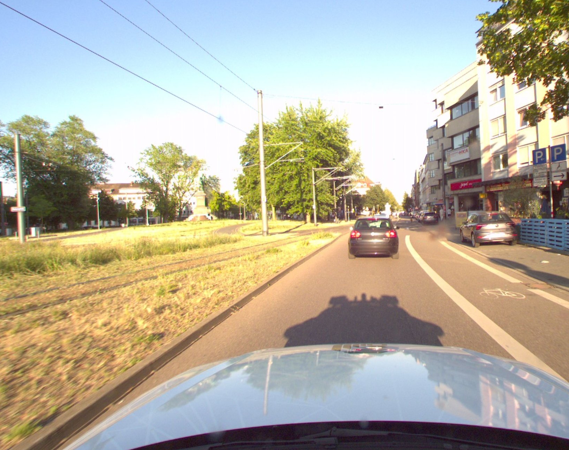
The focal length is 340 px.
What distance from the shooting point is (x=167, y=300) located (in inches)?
253

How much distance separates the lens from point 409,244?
602 inches

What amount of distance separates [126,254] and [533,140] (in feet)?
86.7

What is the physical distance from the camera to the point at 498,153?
85.2 feet

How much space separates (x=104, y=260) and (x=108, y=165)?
70759 mm

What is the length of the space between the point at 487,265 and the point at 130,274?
1006 centimetres

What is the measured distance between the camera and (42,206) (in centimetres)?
6025

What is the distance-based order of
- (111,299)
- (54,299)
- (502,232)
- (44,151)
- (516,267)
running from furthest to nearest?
1. (44,151)
2. (502,232)
3. (516,267)
4. (54,299)
5. (111,299)

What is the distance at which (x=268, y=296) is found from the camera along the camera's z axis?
6574 millimetres

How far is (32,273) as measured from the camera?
1100 cm

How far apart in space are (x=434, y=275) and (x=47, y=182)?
242 ft

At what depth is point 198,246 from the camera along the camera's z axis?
60.5 feet

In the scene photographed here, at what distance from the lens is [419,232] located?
23.6 metres

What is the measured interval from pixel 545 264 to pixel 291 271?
22.8 ft

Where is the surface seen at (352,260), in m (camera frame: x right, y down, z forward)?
(2.25, 1.14, 10.64)

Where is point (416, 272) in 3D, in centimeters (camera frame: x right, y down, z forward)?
(344, 122, 825)

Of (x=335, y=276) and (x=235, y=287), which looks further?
(x=335, y=276)

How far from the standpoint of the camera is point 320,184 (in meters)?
43.0

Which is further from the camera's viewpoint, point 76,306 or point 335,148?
point 335,148

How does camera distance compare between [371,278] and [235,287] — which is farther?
[371,278]

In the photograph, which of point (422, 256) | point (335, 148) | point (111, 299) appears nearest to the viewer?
point (111, 299)

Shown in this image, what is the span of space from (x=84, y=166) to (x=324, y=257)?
76.3 m

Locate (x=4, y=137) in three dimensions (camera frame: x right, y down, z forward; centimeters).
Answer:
(-4649, -1490, 6923)
